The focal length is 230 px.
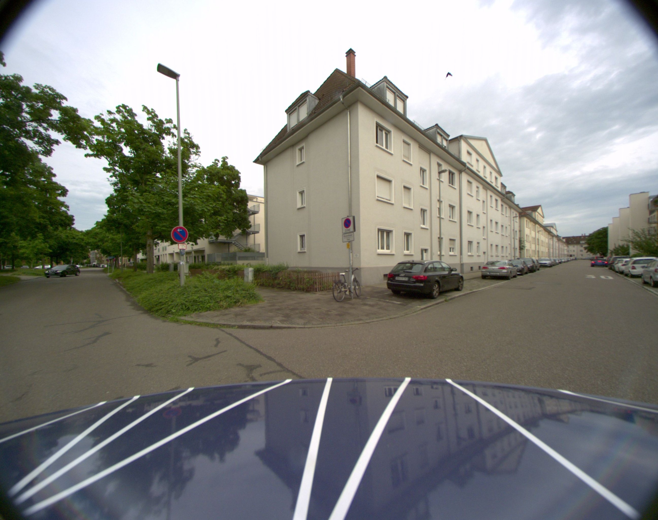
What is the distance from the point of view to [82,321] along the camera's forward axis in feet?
22.8

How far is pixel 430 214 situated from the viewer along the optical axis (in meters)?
17.9

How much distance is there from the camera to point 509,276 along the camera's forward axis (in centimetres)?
1607

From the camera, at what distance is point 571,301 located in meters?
9.00

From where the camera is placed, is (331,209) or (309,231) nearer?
(331,209)

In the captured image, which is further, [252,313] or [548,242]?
[548,242]

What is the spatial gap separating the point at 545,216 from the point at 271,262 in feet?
275

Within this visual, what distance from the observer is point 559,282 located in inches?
601

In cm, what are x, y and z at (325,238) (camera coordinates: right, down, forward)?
(-32, -151, 1416)

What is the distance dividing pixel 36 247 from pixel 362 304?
57.3 m

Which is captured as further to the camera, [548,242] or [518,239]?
[548,242]

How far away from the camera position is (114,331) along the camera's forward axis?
596cm

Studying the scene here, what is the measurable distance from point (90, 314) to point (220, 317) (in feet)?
17.0

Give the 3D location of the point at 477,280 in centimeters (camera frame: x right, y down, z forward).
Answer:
(1123, 135, 1767)

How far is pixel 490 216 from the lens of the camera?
28326mm

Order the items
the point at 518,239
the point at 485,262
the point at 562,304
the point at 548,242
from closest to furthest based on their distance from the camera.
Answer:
1. the point at 562,304
2. the point at 485,262
3. the point at 518,239
4. the point at 548,242

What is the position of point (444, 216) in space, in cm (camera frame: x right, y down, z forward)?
(959, -387, 1939)

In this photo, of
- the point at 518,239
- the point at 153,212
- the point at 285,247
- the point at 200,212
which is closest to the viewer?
the point at 153,212

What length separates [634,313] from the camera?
23.6 feet

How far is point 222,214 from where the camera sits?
61.2 feet

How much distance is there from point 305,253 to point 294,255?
1.30 m

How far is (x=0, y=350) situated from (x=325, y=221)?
12.2 meters

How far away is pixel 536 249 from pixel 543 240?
47.7 feet
